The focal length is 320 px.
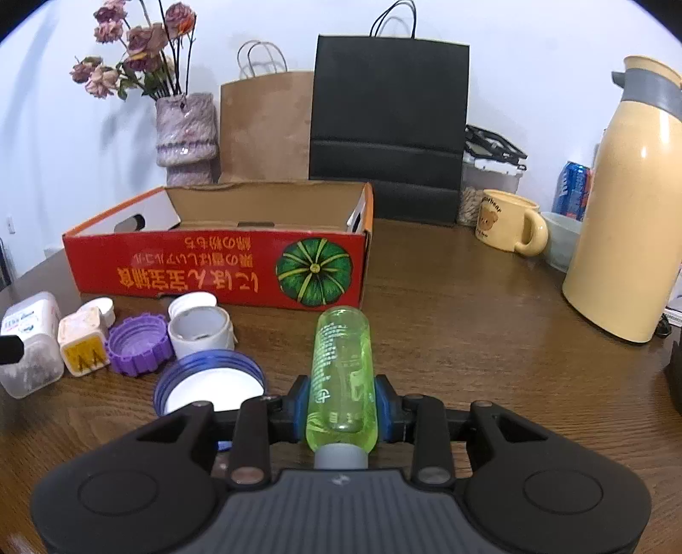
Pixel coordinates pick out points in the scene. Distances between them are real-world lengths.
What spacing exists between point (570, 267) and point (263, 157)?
0.542 metres

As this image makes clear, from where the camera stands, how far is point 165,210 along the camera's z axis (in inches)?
16.92

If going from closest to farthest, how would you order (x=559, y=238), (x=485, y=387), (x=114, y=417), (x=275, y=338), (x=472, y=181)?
(x=114, y=417), (x=485, y=387), (x=275, y=338), (x=559, y=238), (x=472, y=181)

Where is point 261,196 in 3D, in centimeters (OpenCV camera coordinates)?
(-11.9, -16.4, 43.7)

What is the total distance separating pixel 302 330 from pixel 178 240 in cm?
12.9

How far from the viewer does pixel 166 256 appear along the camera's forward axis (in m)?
0.244

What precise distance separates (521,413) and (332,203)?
14.35 inches

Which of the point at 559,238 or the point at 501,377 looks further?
the point at 559,238

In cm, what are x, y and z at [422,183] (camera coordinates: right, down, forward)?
(13.2, -20.5, 48.5)

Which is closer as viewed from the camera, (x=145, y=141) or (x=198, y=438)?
(x=198, y=438)

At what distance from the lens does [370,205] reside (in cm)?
29.9

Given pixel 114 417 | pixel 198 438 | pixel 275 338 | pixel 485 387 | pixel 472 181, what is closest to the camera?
pixel 198 438

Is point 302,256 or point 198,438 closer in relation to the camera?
point 198,438

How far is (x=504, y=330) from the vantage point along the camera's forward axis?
0.838 ft

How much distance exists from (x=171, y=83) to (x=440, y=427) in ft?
2.378

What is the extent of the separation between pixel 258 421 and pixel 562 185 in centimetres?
70.5

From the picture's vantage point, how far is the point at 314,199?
435mm

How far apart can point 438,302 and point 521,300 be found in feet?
0.340

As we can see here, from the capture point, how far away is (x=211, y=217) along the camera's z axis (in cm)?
46.0

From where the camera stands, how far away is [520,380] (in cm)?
20.2

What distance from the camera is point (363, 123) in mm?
454

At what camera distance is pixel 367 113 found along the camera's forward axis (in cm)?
44.4

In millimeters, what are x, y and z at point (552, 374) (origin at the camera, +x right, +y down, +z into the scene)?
(166, 53, 207)
